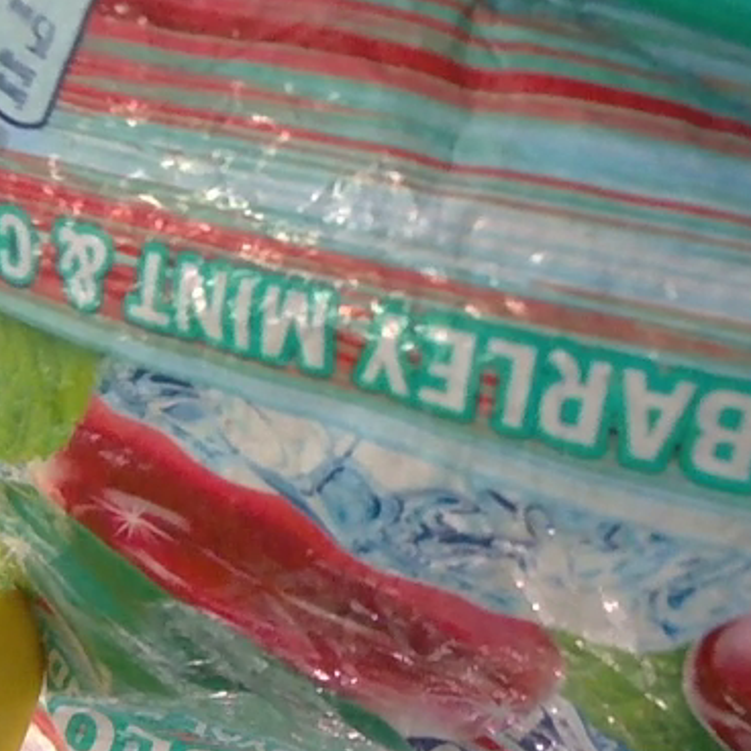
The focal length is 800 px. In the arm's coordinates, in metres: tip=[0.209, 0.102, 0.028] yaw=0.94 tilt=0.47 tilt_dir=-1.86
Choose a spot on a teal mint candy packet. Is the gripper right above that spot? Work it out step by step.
Teal mint candy packet: pixel (478, 329)
Where the gripper would land: (434, 623)
Error right in the image ≈ 0.008 m
Error up in the image ≈ 0.048 m
Image right, in the arm's axes = (cos(yaw), sin(yaw)) = (cos(0.94), sin(0.94)) = (0.590, 0.808)
Image up, in the arm's axes = (-sin(yaw), cos(yaw)) = (-0.808, 0.590)
Move = error right · image right + error up · image up = 0.008 · (0.590, 0.808) + 0.048 · (-0.808, 0.590) = (-0.034, 0.035) m
Goal = tip + move = (0.209, 0.102) + (-0.034, 0.035) = (0.175, 0.137) m
Distance to move = √((-0.034)² + 0.035²) = 0.049 m
Lined up (within 0.02 m)? 0.049 ≥ 0.02, so no
